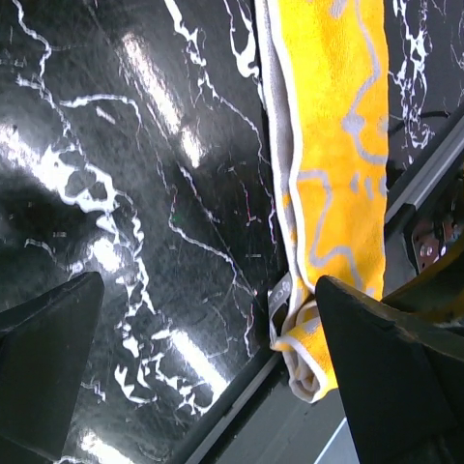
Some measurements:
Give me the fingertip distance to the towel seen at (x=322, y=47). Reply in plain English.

From the fingertips, the distance to the towel seen at (x=322, y=47) comes to 199 mm.

